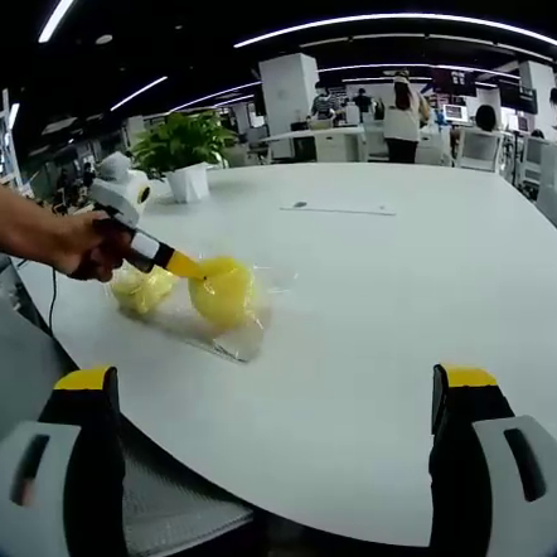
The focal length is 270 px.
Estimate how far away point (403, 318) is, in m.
0.280
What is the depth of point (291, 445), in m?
0.177
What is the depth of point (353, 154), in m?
3.088
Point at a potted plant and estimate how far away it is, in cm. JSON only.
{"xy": [177, 150], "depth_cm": 78.3}
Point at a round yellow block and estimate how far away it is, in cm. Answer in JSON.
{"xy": [221, 296], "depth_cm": 29.6}
